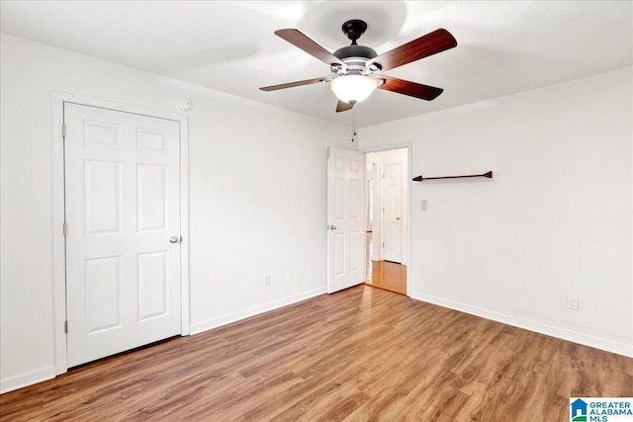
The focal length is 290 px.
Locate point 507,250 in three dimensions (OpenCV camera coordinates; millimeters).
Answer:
(2061, 426, 3143)

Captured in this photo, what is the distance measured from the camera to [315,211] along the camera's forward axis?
13.1 ft

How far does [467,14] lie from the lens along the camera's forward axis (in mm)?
1745

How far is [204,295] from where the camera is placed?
298 cm

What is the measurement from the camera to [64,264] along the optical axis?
2234mm

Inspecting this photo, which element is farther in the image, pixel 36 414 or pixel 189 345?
pixel 189 345

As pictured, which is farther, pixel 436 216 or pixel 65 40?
pixel 436 216

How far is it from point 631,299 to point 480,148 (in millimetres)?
1877

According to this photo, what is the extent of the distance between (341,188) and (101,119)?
2.81 meters

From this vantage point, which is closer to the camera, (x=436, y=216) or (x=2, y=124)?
(x=2, y=124)

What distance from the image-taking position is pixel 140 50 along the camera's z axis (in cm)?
221

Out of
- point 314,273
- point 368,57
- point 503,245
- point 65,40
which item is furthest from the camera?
point 314,273

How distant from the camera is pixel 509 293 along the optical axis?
3135 millimetres

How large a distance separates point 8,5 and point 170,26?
87 cm

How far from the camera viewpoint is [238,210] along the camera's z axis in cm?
322

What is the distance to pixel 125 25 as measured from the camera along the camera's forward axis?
6.21ft

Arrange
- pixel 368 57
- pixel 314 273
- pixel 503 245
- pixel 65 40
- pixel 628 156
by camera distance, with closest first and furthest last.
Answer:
1. pixel 368 57
2. pixel 65 40
3. pixel 628 156
4. pixel 503 245
5. pixel 314 273

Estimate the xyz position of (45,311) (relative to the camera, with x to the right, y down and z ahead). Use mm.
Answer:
(-2008, 746, 2158)

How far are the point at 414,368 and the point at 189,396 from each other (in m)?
1.67

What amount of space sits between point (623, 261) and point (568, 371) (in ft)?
3.57

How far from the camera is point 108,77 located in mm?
2393

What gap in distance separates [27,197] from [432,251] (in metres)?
3.98

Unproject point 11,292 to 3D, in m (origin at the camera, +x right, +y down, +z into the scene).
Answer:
(-2.13, 0.57, 2.04)
